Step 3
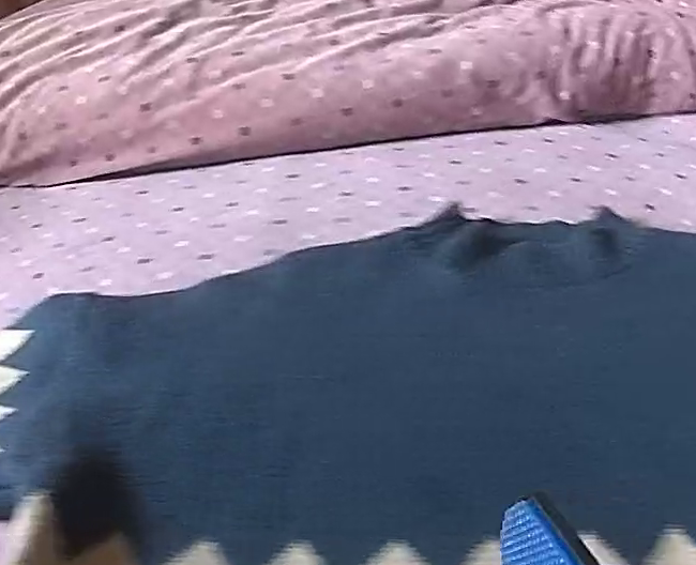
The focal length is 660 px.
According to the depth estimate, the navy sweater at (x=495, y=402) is 344 millimetres from the camera.
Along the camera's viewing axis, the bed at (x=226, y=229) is 554 millimetres out.
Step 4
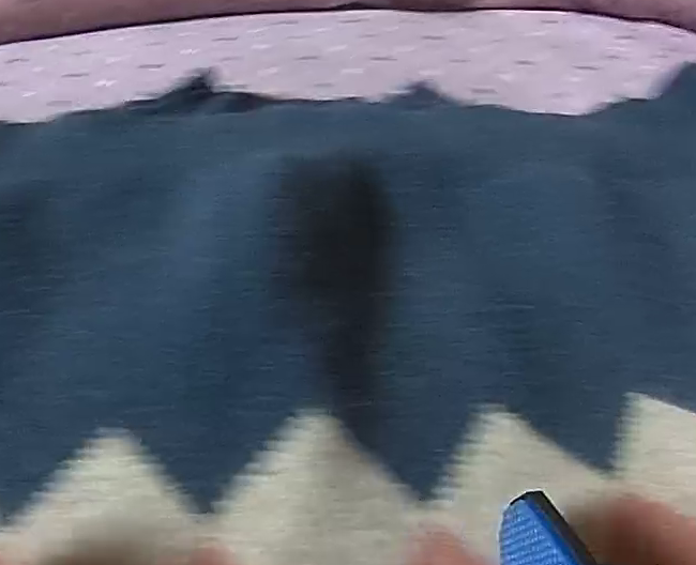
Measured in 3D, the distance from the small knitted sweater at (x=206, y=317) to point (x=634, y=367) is 131 millimetres.
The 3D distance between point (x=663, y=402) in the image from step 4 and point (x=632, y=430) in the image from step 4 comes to 17 millimetres.
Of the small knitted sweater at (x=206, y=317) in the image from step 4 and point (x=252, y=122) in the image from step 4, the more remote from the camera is point (x=252, y=122) in the image from step 4.
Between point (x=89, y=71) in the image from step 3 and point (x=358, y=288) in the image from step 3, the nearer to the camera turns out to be point (x=358, y=288) in the image from step 3.
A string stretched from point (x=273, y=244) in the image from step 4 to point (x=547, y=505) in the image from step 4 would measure 120 millimetres.
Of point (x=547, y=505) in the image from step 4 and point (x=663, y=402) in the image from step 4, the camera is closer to point (x=547, y=505) in the image from step 4.
